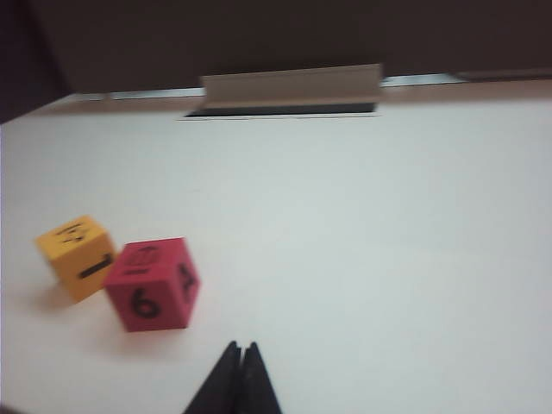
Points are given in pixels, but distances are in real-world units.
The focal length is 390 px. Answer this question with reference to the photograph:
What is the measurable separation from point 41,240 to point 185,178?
0.212 metres

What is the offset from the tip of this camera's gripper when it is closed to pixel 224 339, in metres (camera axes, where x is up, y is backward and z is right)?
(-0.061, -0.192, -0.032)

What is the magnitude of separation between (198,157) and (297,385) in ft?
1.368

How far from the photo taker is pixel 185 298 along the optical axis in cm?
30.6

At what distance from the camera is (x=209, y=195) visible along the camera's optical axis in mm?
484

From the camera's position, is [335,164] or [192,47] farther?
[192,47]

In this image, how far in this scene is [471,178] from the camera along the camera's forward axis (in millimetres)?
423

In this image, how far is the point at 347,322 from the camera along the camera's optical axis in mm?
284

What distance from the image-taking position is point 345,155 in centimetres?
52.2

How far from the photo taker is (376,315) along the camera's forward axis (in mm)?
285

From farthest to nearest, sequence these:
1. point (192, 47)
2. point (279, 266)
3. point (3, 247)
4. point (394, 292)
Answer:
point (192, 47), point (3, 247), point (279, 266), point (394, 292)

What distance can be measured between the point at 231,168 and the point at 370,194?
0.205m

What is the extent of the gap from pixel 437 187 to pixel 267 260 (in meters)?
0.202

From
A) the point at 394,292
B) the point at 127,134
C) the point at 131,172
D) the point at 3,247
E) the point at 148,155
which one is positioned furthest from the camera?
the point at 127,134

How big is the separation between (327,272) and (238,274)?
0.257 ft

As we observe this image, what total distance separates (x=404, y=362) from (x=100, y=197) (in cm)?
43.5

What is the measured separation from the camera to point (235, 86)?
0.807 meters

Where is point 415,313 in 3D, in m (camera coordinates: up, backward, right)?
(-0.077, -0.281, 0.096)

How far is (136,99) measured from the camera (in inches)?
38.14

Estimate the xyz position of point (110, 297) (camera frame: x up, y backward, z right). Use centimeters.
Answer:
(-6.7, -28.7, -12.4)

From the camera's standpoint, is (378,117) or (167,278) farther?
(378,117)

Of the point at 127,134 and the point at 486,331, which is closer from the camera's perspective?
the point at 486,331

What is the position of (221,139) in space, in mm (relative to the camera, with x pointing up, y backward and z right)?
(110, -646, -98)

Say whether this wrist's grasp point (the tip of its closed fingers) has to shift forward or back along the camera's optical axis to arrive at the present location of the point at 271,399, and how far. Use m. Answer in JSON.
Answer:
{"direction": "back", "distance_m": 0.017}

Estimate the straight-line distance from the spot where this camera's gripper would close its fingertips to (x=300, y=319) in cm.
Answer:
20.4

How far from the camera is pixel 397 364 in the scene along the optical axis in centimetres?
24.9

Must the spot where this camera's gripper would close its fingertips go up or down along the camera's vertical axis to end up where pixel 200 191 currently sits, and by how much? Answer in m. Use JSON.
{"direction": "up", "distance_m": 0.055}
